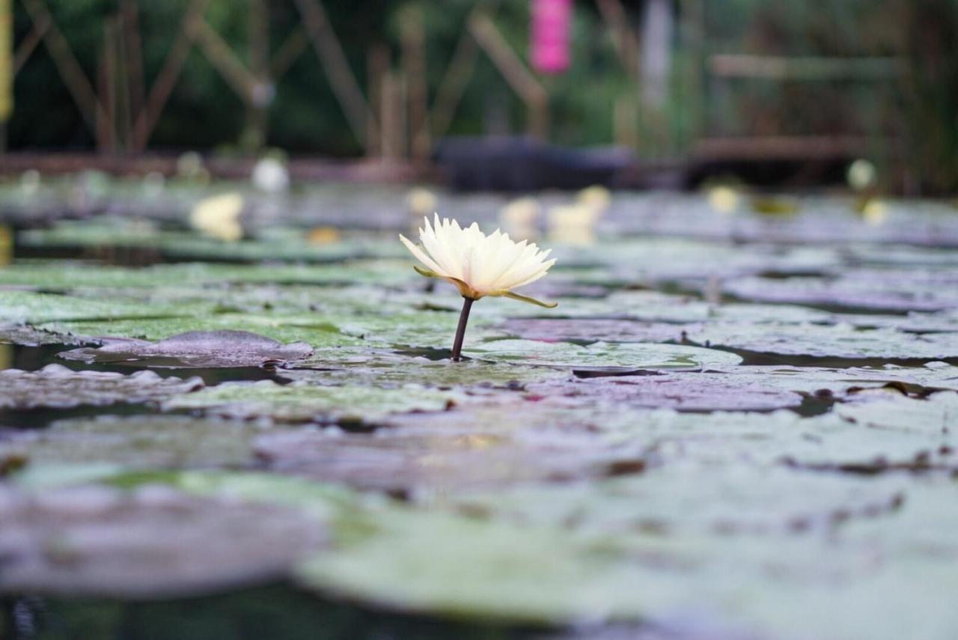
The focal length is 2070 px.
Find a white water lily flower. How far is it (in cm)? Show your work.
Location: (478, 260)
Edges: (400, 239), (543, 275)
Span in pixels = √((543 - 400)² + (275 - 239)²) = 147 px
Actual span ≈ 13.6 cm
Depth = focal length × actual span / span in pixels = 2070 × 13.6 / 147 = 191.5 cm
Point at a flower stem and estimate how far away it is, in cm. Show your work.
Location: (461, 329)
Edges: (454, 361), (468, 298)
Span in pixels = √((468 - 454)² + (361 - 298)²) = 65 px
Actual span ≈ 6.1 cm
Depth = focal length × actual span / span in pixels = 2070 × 6.1 / 65 = 194.3 cm
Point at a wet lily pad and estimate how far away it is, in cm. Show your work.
Location: (441, 458)
Edges: (257, 452), (642, 464)
Span in pixels = √((642 - 257)² + (464 - 452)²) = 385 px
Actual span ≈ 28.4 cm
Depth = focal length × actual span / span in pixels = 2070 × 28.4 / 385 = 152.7 cm
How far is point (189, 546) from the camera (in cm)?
131.2
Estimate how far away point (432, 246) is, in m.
1.898
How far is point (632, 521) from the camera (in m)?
1.374
